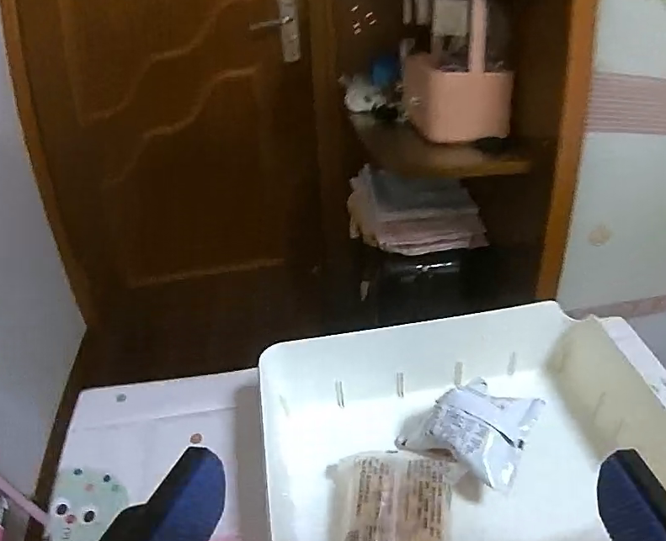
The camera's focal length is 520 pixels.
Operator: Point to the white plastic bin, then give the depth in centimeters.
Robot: (272, 368), 44 cm
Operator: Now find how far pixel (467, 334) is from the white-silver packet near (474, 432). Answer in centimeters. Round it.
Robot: 11
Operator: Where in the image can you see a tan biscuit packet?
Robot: (394, 506)
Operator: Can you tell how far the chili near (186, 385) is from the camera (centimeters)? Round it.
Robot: not in this picture
